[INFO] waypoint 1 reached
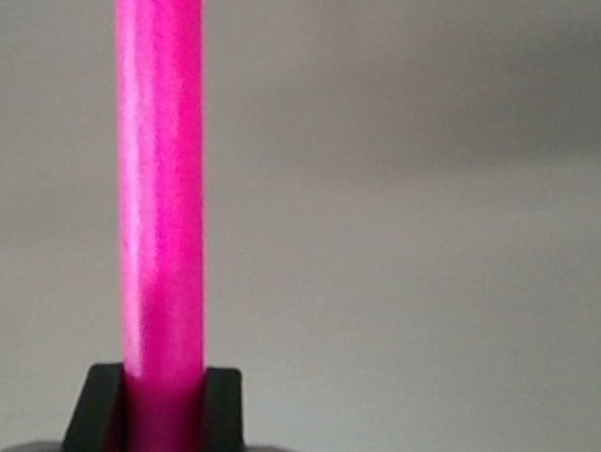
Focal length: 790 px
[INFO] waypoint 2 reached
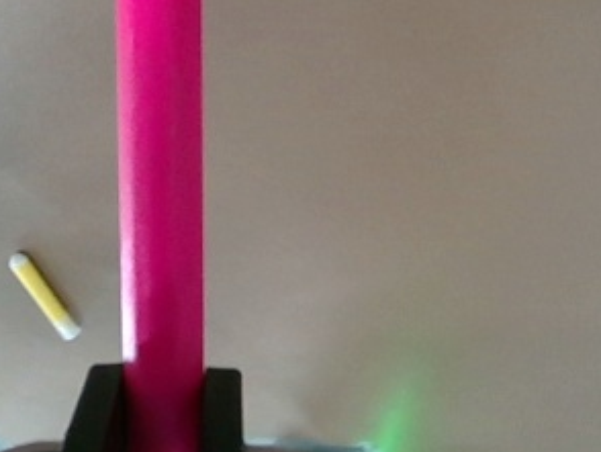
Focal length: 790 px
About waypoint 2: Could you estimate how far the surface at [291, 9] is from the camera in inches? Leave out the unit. 13.3
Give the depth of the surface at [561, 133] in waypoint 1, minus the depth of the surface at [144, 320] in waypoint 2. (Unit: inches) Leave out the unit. 6.4
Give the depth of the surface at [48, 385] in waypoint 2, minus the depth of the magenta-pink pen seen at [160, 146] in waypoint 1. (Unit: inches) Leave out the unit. 30.3
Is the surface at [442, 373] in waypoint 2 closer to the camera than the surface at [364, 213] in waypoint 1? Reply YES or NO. NO.
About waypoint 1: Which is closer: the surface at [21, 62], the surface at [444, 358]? surface at [21, 62]
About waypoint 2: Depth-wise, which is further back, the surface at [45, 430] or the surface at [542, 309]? surface at [45, 430]
